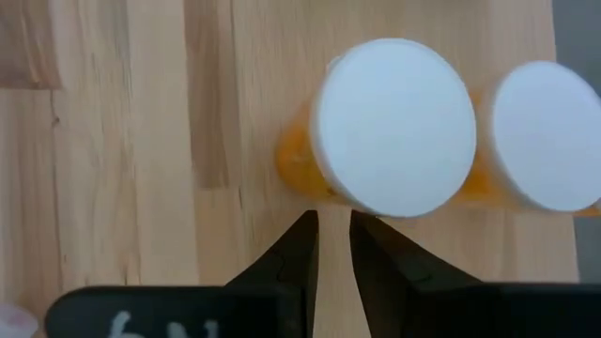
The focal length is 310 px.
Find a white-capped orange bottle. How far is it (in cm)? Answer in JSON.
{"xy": [377, 145], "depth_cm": 7.4}
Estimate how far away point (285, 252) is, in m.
0.07
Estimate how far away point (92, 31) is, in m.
0.24
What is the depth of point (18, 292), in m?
0.22
